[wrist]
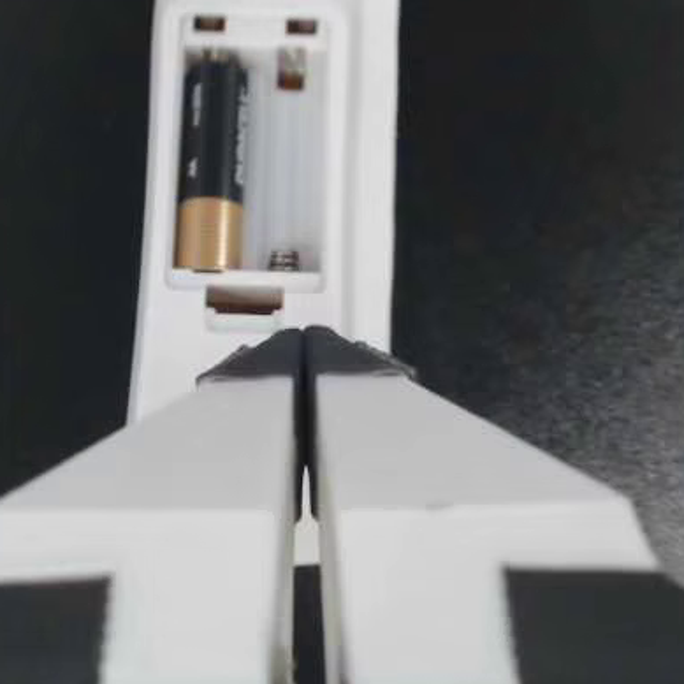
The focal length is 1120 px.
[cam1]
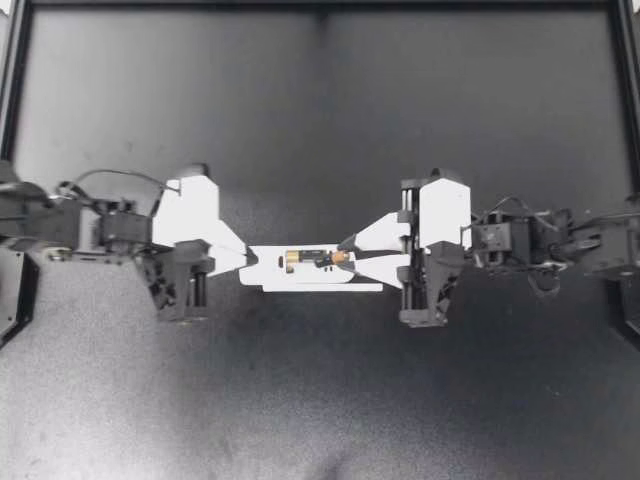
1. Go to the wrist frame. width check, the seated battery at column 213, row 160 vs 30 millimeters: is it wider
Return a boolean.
False
